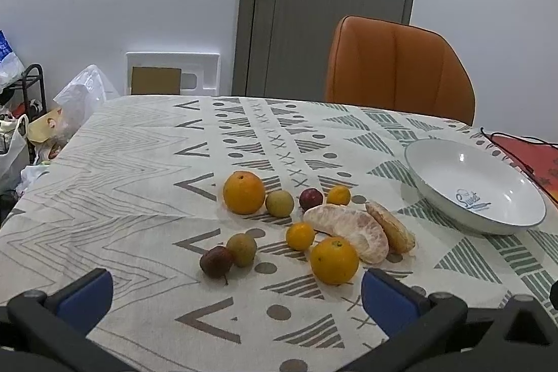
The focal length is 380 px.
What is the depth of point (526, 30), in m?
0.93
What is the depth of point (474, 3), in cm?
119.3
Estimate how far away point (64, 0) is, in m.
1.55
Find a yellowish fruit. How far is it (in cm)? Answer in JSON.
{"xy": [334, 261], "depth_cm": 28.5}
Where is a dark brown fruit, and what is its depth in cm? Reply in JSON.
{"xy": [219, 259], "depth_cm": 28.7}
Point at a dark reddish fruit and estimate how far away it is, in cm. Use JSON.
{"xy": [312, 197], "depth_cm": 37.5}
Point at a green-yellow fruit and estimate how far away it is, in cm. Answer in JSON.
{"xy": [242, 245], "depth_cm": 30.2}
